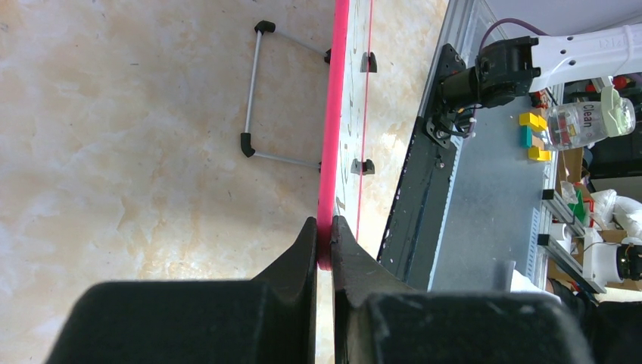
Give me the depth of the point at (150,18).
around 30.0 cm

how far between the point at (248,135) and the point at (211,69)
around 7.5 cm

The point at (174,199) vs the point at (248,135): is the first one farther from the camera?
no

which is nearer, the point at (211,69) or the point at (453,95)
the point at (211,69)

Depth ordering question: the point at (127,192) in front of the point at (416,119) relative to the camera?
yes

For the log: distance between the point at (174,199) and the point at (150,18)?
around 16.9 cm

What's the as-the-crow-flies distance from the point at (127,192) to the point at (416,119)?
around 43.1 cm

